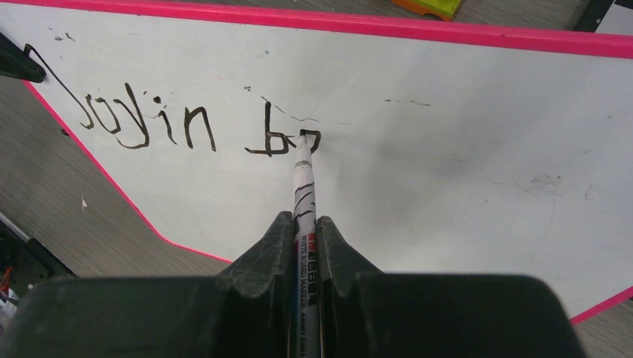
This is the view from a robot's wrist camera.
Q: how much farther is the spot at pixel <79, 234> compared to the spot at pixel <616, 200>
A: Approx. 32.6 cm
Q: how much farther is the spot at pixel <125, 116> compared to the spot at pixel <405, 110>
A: Approx. 7.3 cm
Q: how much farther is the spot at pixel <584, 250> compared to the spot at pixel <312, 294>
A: Approx. 8.1 cm
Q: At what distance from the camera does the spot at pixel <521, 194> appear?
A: Approx. 16.6 cm
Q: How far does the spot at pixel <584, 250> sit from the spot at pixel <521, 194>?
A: Approx. 6.0 cm
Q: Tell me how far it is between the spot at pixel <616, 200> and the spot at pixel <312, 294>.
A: Approx. 15.4 cm
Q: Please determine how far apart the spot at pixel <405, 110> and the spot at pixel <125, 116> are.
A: Approx. 18.8 cm
